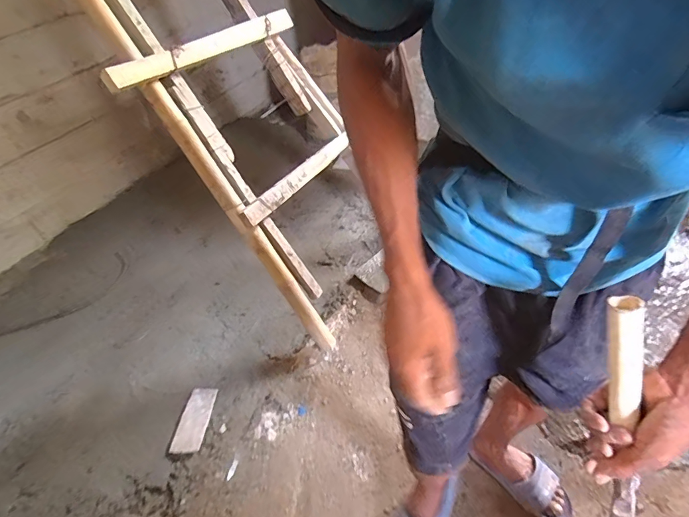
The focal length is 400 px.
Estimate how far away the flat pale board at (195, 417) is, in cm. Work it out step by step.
Endpoints: (206, 388), (181, 454)
Physical size ~ 20.8 cm
Size in the image = sqrt((206 - 181)**2 + (454 - 388)**2) = 71 px
Distance = focal length * physical size / size in the image = 400 * 20.8 / 71 = 117.2 cm
